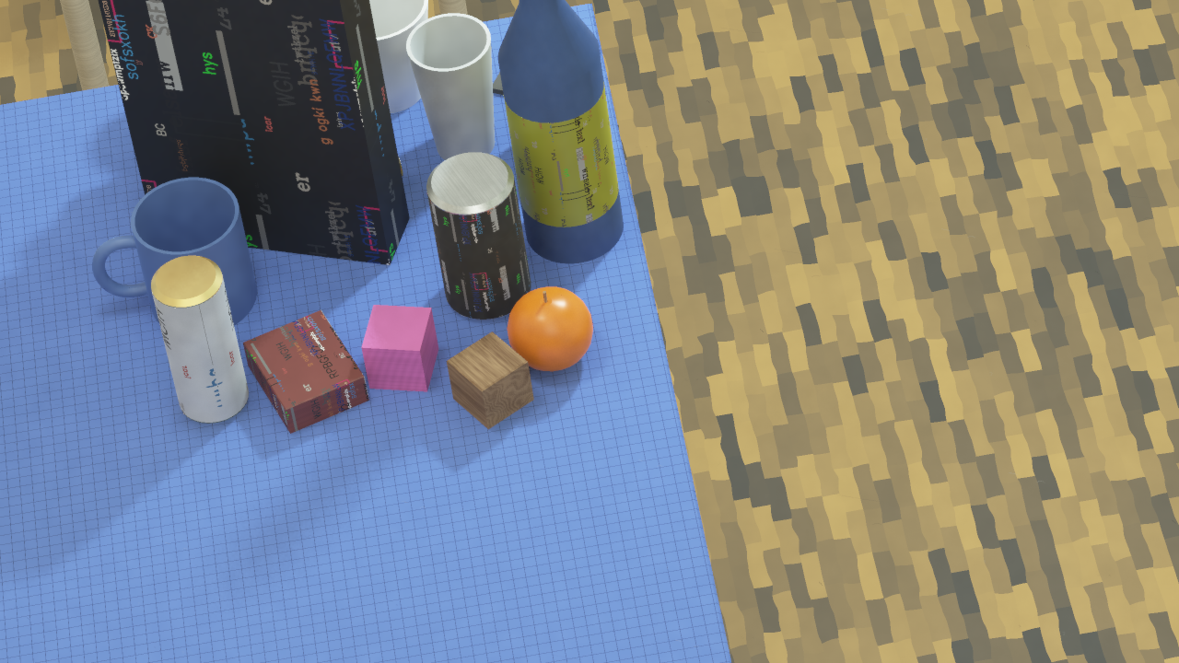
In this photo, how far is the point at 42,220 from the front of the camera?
3.709 m

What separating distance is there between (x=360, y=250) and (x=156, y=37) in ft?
0.800

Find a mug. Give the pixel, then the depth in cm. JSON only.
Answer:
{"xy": [185, 232], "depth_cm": 363.2}

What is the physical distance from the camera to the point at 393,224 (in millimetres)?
3629

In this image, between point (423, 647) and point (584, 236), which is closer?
point (423, 647)

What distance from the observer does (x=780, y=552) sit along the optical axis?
4.497m

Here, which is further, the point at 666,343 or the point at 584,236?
the point at 666,343

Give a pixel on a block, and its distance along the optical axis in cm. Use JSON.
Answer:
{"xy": [490, 380], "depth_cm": 347.8}

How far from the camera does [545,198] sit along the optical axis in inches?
140.49

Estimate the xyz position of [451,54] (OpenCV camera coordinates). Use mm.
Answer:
(-108, -217, 3685)

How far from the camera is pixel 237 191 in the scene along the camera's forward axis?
11.871 ft

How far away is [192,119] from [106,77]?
1289 mm

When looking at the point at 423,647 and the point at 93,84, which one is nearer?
the point at 423,647

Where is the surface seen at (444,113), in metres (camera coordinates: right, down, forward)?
(-0.113, -0.169, 3.658)

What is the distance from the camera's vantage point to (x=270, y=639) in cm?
338.3

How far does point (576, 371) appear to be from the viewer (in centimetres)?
353.6

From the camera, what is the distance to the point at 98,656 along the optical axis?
338.9 centimetres

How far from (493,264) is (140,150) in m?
0.297

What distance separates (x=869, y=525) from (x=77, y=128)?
3.466 ft
